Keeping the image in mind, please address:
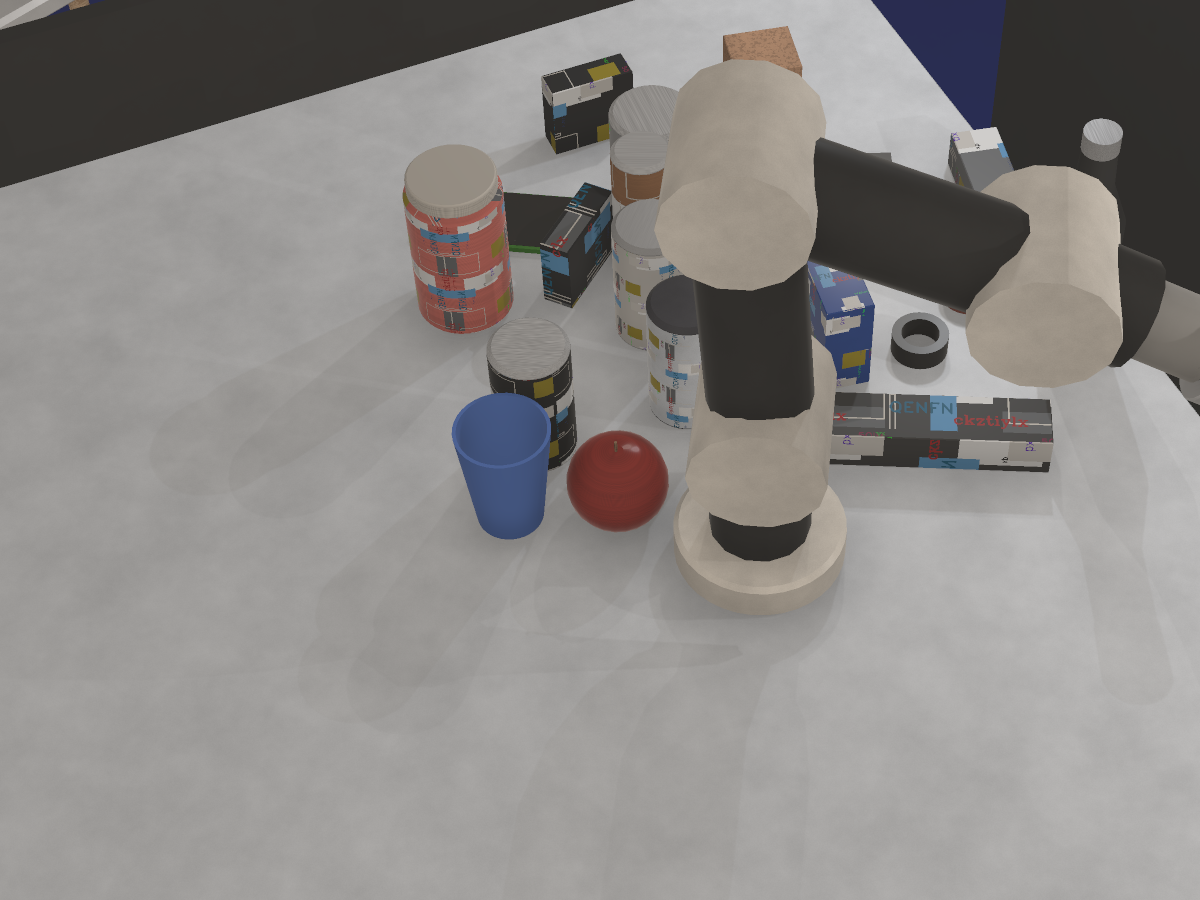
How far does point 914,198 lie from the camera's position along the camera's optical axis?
4.796 ft

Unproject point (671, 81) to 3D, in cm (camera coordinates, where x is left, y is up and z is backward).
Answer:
(-6.8, 35.0, -213.6)

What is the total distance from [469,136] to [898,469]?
552mm

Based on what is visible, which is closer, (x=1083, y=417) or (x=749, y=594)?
(x=749, y=594)

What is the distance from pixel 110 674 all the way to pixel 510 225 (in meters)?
0.555

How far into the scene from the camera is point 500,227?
1865 mm

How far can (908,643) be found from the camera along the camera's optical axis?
5.607 feet

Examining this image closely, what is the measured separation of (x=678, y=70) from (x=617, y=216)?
350mm

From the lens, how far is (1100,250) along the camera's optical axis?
1.483m

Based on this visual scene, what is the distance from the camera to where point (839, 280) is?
1.829 m

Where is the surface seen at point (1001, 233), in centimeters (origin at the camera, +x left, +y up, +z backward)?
(-26.4, 14.2, -147.6)

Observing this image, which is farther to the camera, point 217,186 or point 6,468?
point 217,186

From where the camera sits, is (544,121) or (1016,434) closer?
(1016,434)

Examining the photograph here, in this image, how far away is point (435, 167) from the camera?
1.848 meters

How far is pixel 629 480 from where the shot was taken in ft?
5.696

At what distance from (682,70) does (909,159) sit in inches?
9.60

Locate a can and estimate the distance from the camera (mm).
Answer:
(537,376), 1740 mm

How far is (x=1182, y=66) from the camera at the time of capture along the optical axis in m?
2.139
